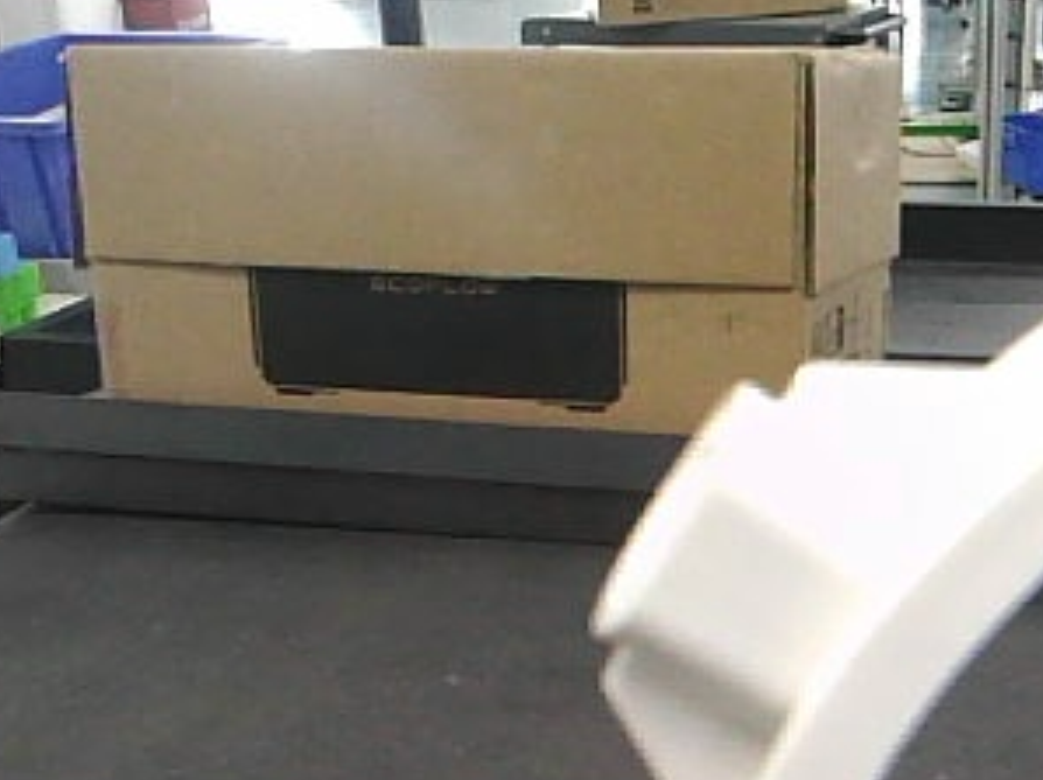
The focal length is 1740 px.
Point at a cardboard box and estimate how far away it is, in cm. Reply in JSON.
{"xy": [603, 239], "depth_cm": 98.0}
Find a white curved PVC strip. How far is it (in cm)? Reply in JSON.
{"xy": [845, 536], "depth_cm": 8.9}
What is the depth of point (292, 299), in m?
1.045
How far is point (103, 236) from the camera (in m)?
1.063
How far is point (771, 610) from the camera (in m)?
0.089
